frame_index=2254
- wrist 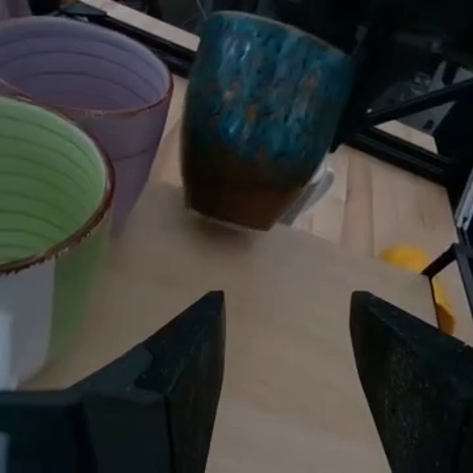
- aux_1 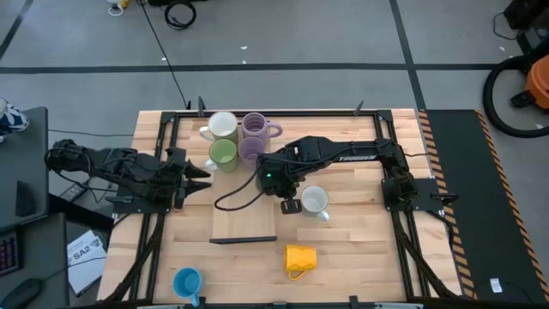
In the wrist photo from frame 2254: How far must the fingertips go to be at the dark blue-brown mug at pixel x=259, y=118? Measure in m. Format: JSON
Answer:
{"result_m": 0.142}
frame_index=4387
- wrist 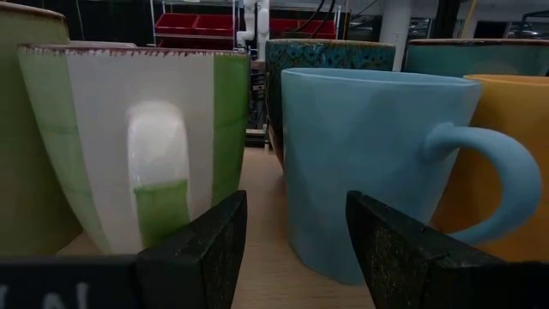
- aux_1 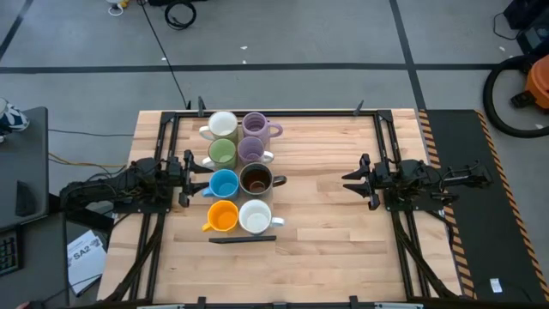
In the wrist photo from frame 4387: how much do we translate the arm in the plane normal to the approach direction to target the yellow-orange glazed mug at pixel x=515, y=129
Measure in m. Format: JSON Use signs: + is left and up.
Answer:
{"left_m": -0.096, "up_m": 0.026}
